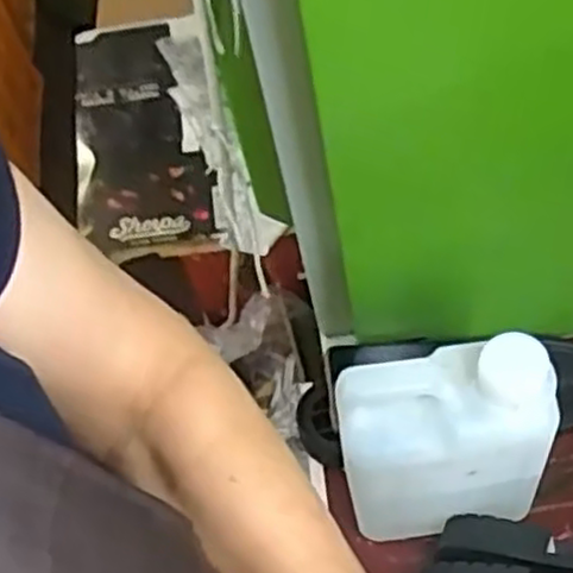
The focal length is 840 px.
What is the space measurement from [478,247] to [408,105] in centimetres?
13.2

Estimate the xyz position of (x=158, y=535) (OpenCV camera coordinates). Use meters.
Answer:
(-0.040, 0.079, 0.268)

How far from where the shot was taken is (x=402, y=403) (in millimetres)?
469

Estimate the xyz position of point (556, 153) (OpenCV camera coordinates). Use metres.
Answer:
(0.191, -0.093, 0.590)

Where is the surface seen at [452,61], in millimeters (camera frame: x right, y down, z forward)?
(111, -145, 571)

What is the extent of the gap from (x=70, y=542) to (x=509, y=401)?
0.297 metres

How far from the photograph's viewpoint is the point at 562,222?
0.633 meters

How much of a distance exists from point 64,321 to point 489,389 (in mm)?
237

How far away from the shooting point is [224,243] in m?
1.273

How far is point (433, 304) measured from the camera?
73.0 centimetres

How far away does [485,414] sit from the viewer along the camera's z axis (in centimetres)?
46.2

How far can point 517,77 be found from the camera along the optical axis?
556mm

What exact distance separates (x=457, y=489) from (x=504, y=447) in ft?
0.180

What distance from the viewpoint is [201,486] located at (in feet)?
1.157

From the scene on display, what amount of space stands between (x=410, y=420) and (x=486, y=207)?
24.0 centimetres

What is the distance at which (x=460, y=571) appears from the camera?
0.515m

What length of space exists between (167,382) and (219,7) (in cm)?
27.4

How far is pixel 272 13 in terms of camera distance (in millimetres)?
514
